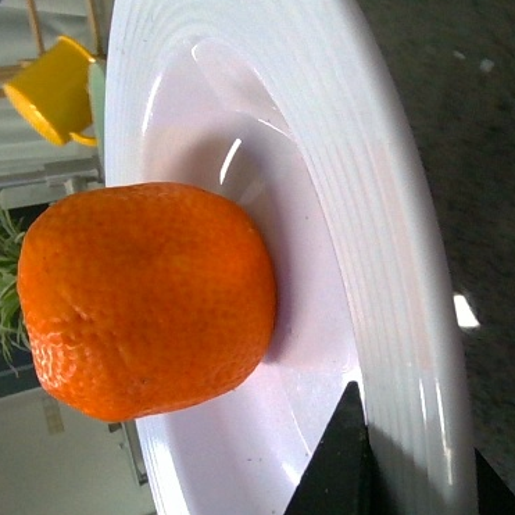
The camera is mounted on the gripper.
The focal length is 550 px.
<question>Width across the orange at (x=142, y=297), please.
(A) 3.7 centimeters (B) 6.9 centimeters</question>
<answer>B</answer>
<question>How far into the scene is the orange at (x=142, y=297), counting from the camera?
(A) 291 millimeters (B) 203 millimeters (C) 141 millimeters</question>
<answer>C</answer>
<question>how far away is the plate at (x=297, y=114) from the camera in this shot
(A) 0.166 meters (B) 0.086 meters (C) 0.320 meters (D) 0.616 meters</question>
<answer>B</answer>
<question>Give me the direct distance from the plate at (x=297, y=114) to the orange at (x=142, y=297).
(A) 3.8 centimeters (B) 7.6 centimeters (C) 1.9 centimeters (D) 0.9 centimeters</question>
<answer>B</answer>
